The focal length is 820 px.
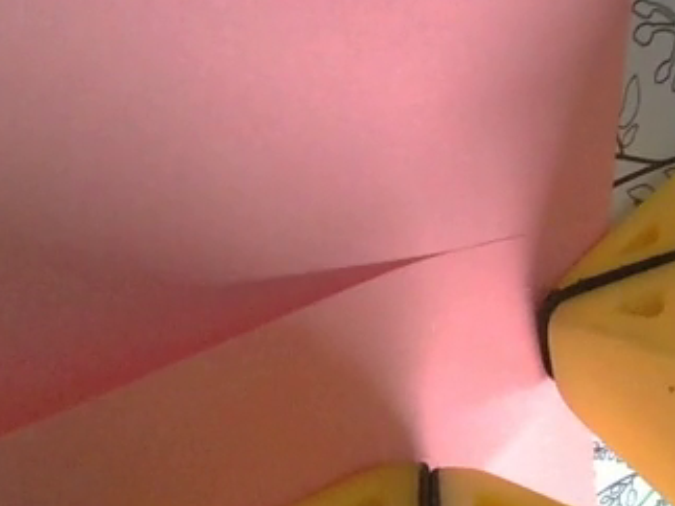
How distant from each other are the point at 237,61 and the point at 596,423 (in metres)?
0.06

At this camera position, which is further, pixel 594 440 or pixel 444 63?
pixel 594 440

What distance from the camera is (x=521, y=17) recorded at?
86mm

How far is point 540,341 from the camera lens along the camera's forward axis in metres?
0.10

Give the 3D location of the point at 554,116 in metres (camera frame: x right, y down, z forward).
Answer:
(0.026, -0.016, 0.093)

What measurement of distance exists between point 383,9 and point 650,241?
46 mm

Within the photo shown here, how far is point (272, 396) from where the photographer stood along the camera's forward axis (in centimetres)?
8.1

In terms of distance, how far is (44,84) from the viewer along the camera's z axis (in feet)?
0.21

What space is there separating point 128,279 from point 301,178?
0.059 feet

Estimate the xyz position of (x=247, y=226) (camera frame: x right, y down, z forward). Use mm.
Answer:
(-8, -2, 75)

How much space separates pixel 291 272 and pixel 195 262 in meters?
0.01

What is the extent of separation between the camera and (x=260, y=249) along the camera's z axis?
0.250 feet

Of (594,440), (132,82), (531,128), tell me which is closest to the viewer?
(132,82)

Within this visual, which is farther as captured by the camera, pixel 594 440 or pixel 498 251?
pixel 594 440

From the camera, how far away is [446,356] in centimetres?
9.2

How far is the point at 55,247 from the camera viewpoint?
0.07 metres

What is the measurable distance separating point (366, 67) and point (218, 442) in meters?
0.04

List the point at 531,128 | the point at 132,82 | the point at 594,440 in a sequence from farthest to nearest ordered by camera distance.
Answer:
1. the point at 594,440
2. the point at 531,128
3. the point at 132,82

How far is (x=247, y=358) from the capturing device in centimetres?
7.8

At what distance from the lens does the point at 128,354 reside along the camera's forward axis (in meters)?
0.07

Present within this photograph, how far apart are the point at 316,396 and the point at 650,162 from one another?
0.06 metres

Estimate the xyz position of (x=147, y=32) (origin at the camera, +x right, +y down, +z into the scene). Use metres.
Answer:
(-0.015, -0.018, 0.066)
